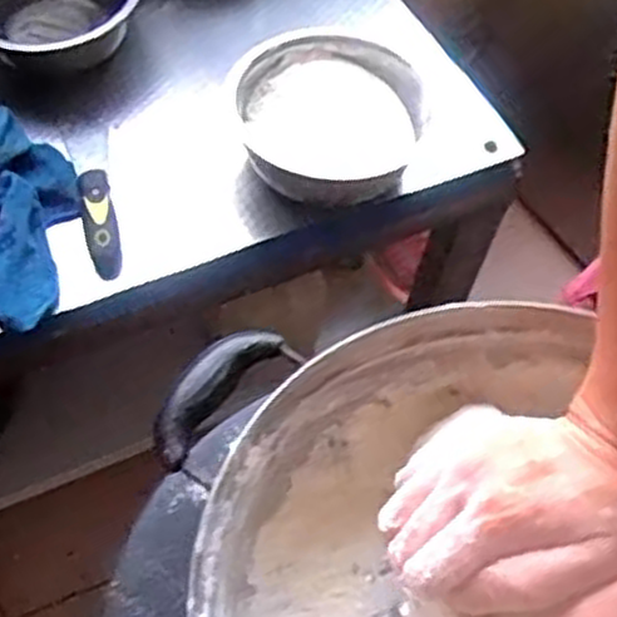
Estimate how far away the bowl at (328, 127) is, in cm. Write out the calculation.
Endpoints: (230, 108), (429, 108)
Actual size ≈ 17.9 cm
Size in the image = 429 − 230 = 199 px
Focal length ≈ 900 px
Distance = focal length × actual size / size in the image = 900 × 17.9 / 199 = 81.0 cm
